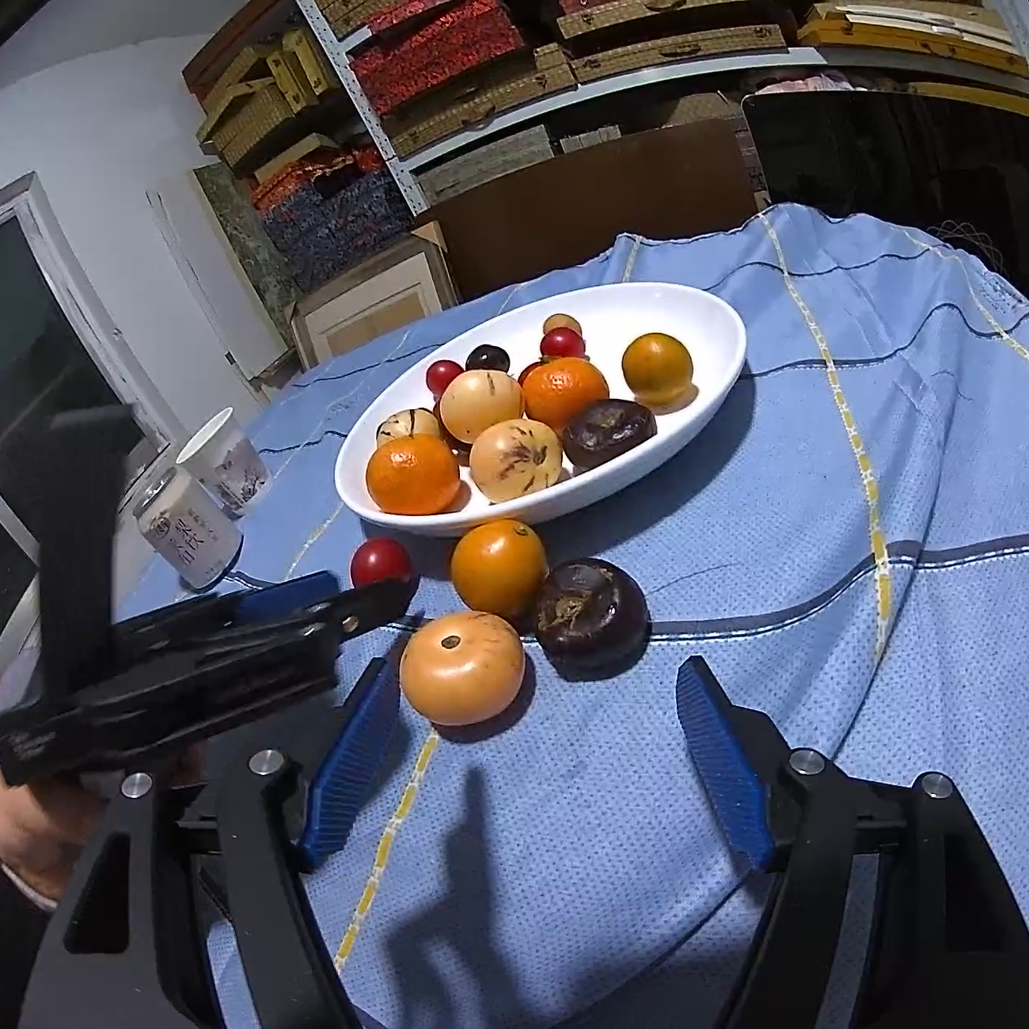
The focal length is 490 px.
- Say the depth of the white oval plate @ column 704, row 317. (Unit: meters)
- Roughly 0.267 m from the viewpoint.
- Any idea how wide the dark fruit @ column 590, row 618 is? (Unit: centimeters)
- About 3.9 cm.
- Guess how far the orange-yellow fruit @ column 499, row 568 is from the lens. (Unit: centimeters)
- 17.5 cm.
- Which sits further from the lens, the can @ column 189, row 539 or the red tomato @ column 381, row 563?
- The can is farther.
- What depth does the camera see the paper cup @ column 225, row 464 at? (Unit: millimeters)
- The depth is 363 mm.
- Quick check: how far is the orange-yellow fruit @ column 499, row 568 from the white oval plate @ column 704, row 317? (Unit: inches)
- About 8.2 in apart.
